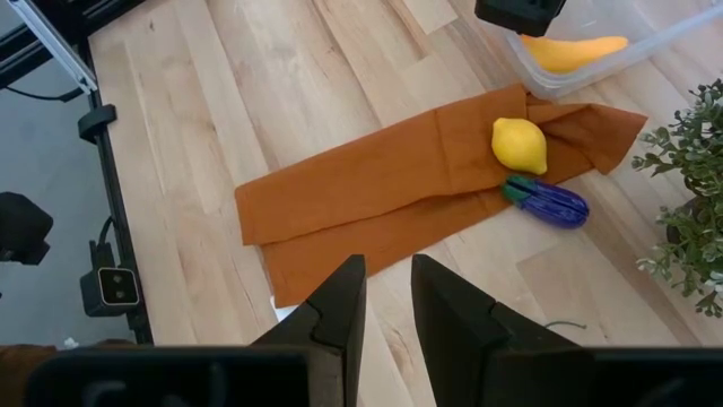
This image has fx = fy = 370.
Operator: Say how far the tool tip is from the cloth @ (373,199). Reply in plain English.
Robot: Looks like 27.0 cm.
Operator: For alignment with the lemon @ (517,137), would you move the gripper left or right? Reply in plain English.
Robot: From what I can see, right.
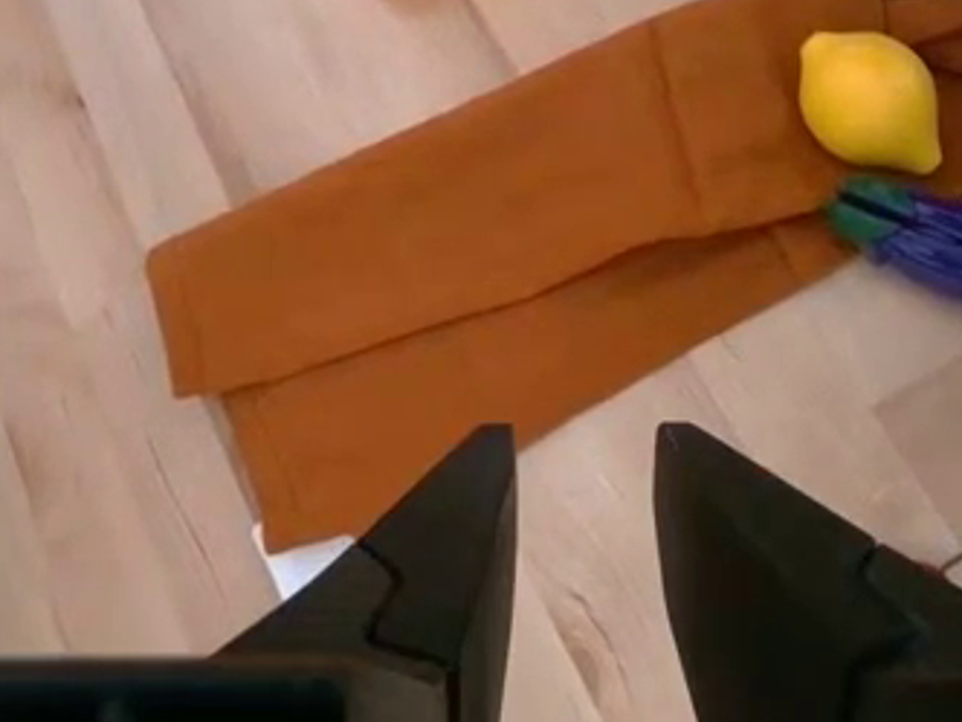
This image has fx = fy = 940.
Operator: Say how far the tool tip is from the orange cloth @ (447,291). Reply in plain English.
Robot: Looks like 27.3 cm.
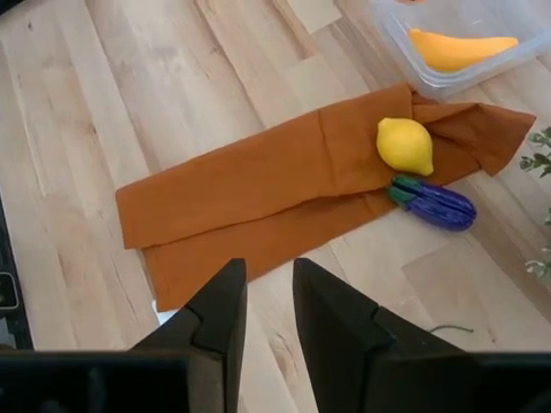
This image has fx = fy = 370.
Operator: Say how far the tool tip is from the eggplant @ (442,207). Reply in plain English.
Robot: Looks like 26.6 cm.
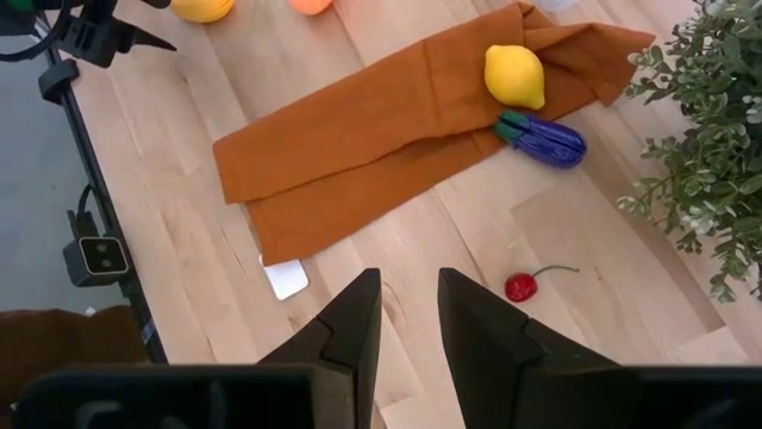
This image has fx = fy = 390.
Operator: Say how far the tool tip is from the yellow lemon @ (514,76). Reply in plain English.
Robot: Looks like 25.9 cm.
